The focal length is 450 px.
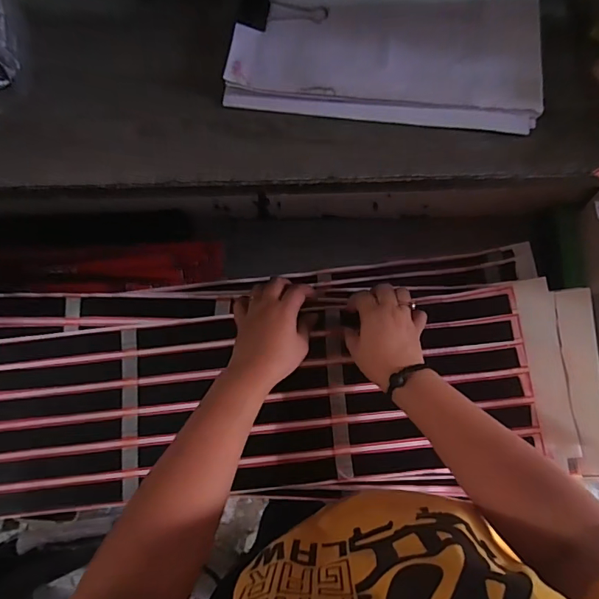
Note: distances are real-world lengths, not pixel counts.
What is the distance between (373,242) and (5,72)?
1.472ft

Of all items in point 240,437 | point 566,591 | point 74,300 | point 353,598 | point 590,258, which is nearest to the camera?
point 353,598

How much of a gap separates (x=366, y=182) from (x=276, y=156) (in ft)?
0.214

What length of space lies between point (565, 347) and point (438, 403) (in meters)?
0.186

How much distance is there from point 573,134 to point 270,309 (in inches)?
12.74

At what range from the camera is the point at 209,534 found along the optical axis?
0.399m

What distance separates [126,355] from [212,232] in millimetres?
186

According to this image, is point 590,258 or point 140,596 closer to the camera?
point 140,596

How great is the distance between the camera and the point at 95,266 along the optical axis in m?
0.604

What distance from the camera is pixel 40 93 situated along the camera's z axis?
1.166 ft

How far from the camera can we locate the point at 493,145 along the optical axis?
0.309 m

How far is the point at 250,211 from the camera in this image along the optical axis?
0.619 metres

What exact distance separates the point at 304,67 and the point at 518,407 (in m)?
0.414

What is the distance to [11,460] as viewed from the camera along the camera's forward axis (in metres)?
0.603

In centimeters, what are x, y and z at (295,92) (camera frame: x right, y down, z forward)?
(-0.1, -14.2, 32.8)

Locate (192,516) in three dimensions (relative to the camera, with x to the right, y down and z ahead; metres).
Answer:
(-0.088, 0.183, 0.379)

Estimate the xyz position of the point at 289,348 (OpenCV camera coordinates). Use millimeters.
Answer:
(-8, 54, 491)

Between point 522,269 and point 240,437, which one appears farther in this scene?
point 522,269

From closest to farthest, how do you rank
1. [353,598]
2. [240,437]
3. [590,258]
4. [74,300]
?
1. [353,598]
2. [240,437]
3. [590,258]
4. [74,300]

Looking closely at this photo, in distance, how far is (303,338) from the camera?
51.5 cm

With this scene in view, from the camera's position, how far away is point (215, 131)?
0.337 meters

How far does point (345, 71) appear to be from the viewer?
0.329 m

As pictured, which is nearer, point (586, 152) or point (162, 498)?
point (586, 152)
